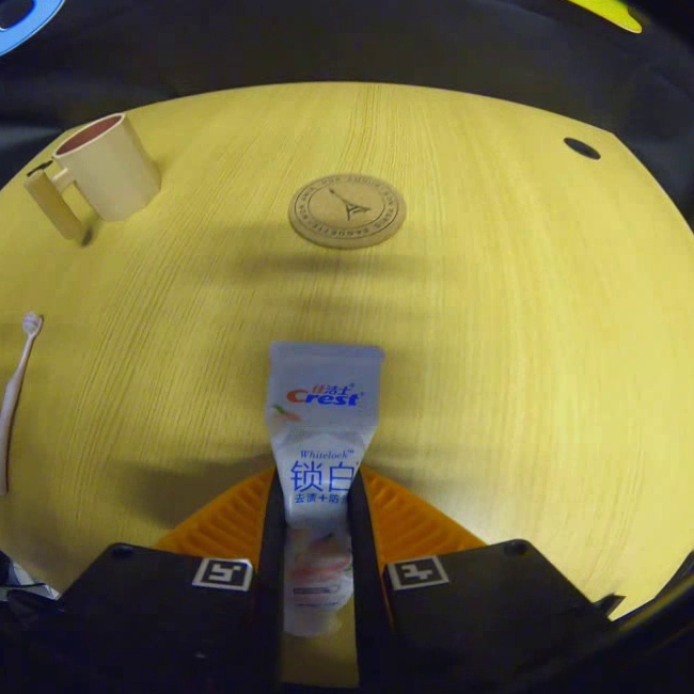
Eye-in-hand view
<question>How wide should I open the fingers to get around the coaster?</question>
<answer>~9.2 cm.</answer>
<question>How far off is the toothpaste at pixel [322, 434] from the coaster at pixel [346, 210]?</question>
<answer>~20.1 cm.</answer>
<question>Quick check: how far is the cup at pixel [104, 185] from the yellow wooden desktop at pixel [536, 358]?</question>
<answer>~36.9 cm.</answer>
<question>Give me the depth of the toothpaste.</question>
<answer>~12.0 cm.</answer>
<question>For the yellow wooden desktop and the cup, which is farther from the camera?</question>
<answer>The cup.</answer>
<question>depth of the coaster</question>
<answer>~25.6 cm.</answer>
